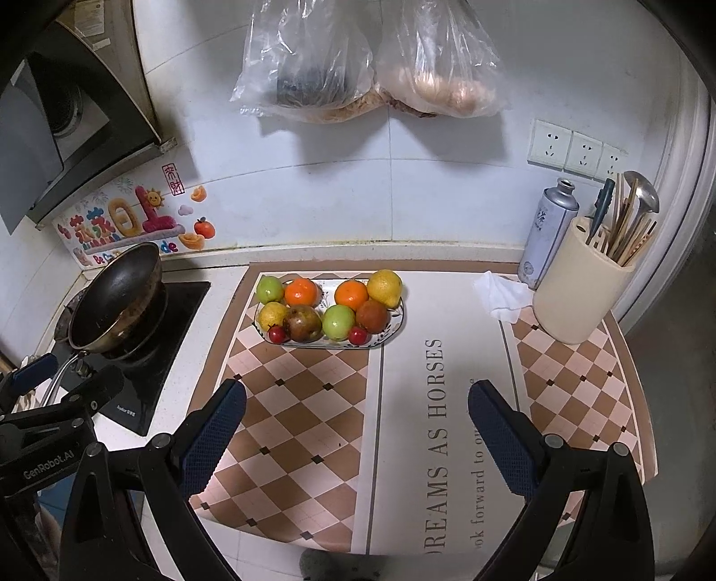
Question: Which is nearest the camera out of the table near <448, 380> and the spot at pixel <440, 74>?
Answer: the spot at pixel <440, 74>

Question: 0.3 m: is the cherry tomato near <357, 335> farther than that from the camera? Answer yes or no.
Answer: yes

Question: How much distance separates the camera from the plate near <396, 329>? Answer in meters.
Answer: 0.455 m

Question: What depth would a depth sensor at the camera report for the spot at pixel <524, 260>? Answer in meters.
Answer: 0.513 m

